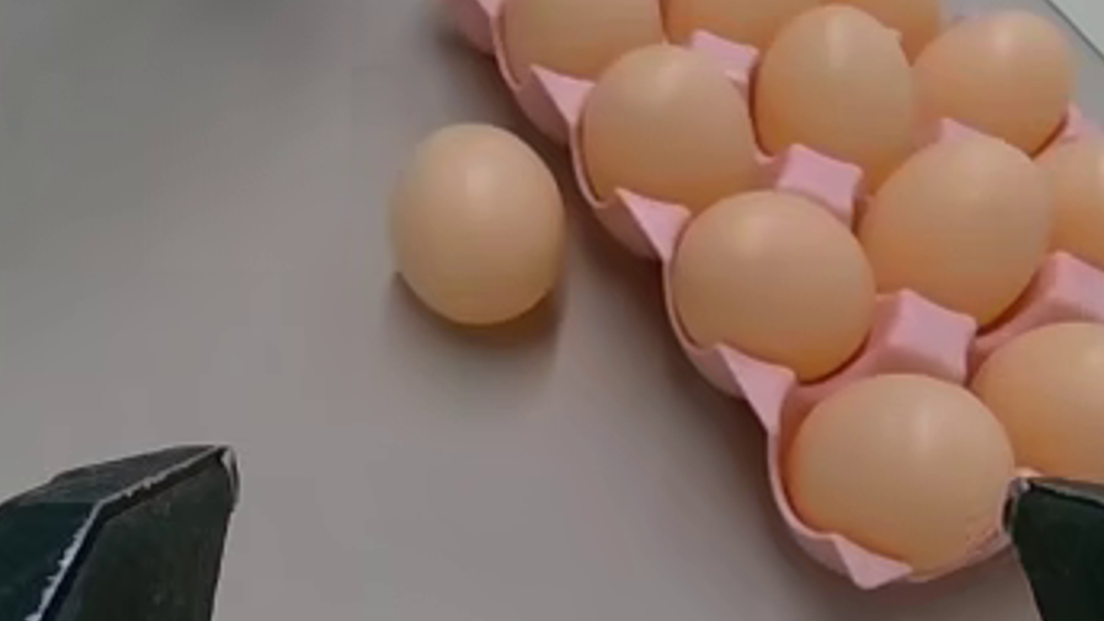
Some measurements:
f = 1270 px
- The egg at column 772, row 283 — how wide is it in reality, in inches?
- Approximately 1.7 in.
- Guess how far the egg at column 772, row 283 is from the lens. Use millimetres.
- About 250 mm.
